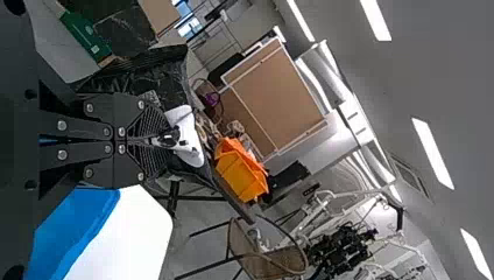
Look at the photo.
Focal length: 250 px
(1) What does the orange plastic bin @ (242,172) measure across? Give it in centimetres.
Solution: Approximately 18.6 centimetres.
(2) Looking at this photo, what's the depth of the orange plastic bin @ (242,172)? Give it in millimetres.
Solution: Roughly 1374 millimetres.
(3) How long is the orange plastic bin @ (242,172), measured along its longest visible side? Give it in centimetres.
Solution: Best guess, 35.9 centimetres.
